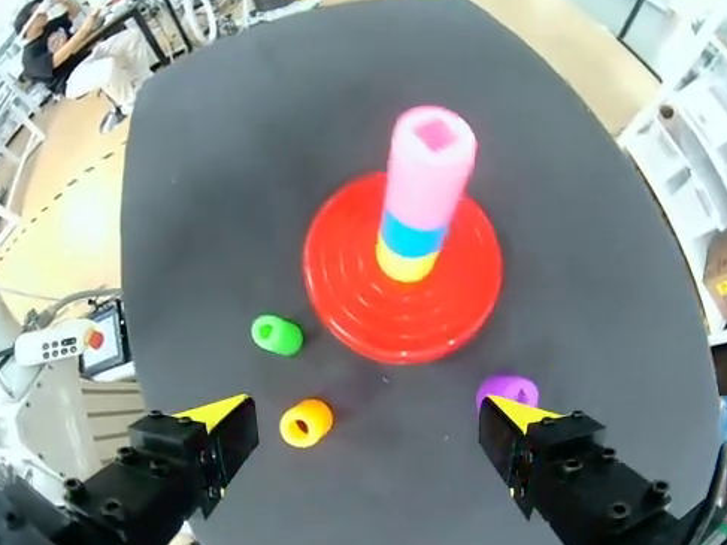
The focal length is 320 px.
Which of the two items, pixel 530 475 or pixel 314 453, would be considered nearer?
pixel 530 475

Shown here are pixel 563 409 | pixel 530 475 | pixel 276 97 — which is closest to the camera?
pixel 530 475

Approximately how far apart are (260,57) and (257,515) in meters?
0.58

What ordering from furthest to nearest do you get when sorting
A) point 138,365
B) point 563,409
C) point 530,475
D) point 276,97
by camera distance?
point 276,97 > point 138,365 > point 563,409 > point 530,475

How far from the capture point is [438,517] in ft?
0.68

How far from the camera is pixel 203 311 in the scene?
27.1cm

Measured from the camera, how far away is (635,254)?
0.27 meters

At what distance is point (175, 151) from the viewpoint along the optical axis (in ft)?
1.10

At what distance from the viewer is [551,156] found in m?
0.31

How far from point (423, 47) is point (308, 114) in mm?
217

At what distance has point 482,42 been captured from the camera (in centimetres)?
38.5

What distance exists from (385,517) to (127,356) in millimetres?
804

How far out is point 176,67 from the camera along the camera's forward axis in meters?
0.40

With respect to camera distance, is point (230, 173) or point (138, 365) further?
point (230, 173)

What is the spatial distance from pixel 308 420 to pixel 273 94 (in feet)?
1.23

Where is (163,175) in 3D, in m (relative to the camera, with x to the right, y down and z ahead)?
(-0.250, -0.124, 0.323)

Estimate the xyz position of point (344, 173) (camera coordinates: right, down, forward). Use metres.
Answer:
(-0.020, -0.099, 0.307)

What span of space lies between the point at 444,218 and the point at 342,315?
0.12 m

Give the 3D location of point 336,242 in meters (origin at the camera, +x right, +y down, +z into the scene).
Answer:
(-0.022, -0.025, 0.260)

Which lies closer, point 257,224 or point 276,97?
point 257,224

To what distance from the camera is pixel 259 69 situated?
37.3 cm

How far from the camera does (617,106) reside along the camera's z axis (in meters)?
1.29

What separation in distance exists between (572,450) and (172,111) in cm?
53.7
